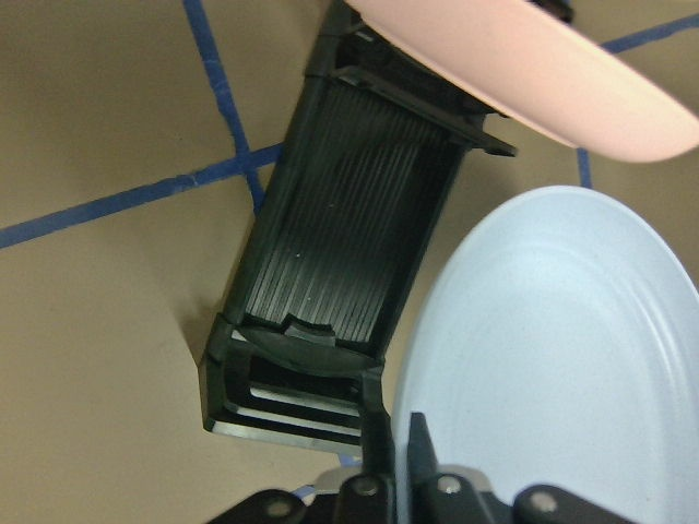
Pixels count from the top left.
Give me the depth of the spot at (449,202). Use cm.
35.6
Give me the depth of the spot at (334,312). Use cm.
32.2
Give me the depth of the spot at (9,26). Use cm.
25.1
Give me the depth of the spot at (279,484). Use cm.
35.9
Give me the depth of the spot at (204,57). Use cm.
28.4
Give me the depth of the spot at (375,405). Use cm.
30.7
